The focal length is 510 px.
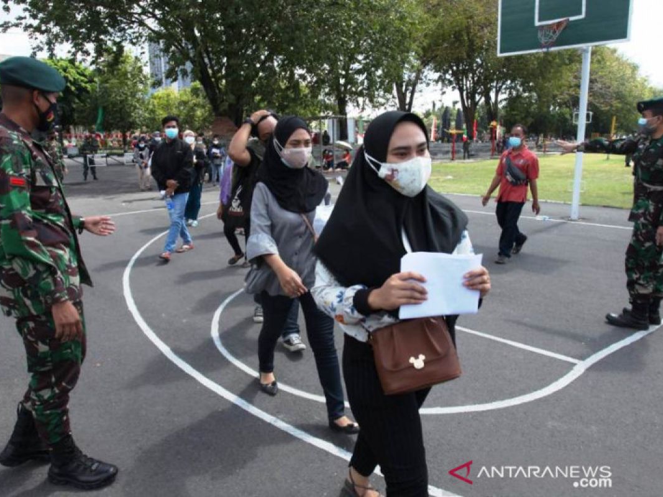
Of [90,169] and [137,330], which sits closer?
[137,330]

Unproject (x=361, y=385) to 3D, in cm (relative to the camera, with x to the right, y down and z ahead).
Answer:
(13, 60, 225)

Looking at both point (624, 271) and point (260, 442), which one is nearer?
point (260, 442)

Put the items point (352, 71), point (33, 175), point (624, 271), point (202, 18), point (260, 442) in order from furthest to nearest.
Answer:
1. point (352, 71)
2. point (202, 18)
3. point (624, 271)
4. point (260, 442)
5. point (33, 175)

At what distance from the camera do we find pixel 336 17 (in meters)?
20.1

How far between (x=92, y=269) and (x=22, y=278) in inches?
226

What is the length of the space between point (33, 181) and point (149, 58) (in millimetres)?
25285

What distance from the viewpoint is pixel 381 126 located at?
7.14ft

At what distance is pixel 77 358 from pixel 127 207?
1270 centimetres

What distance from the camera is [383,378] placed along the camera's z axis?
201cm

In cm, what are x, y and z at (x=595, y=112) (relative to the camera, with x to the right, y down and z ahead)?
(3418, -1757, 6681)

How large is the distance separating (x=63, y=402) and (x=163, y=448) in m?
0.78

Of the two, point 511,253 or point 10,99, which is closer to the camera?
point 10,99

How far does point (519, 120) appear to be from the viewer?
58210 mm

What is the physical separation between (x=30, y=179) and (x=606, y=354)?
474cm

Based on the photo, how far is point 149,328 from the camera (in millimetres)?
5544

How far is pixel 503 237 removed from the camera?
7991 mm

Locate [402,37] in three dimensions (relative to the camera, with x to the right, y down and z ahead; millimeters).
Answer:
(3558, -10502, 25645)

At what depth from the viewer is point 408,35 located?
2638 cm

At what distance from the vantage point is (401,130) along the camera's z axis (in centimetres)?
218

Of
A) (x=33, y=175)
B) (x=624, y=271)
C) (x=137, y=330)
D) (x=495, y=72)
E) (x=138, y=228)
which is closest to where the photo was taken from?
(x=33, y=175)

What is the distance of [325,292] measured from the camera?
2.22 meters

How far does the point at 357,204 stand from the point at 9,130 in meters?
1.80
